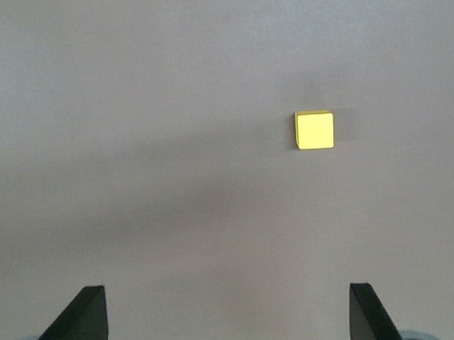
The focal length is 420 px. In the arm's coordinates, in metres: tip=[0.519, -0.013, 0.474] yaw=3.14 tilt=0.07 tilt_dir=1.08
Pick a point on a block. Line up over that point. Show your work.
Block: pixel (314, 129)
Spot straight below the gripper: (256, 125)
Gap right in the picture ~ 0.084 m
Gap up in the picture ~ -0.001 m
Picture right, in the arm's axes = (cos(yaw), sin(yaw)) = (cos(3.14), sin(3.14)) = (-1.000, 0.002)
Picture up, in the arm's axes = (-sin(yaw), cos(yaw)) = (-0.002, -1.000)
Move = gap right * picture right + gap up * picture up = 0.084 * (-1.000, 0.002) + (-0.001) * (-0.002, -1.000) = (-0.084, 0.001) m
Goal = tip + move = (0.519, -0.013) + (-0.084, 0.001) = (0.435, -0.012) m
Distance to move = sqrt((-0.084)**2 + 0.001**2) = 0.084 m
Already lined up (within 0.02 m)? 0.084 >= 0.02, so no
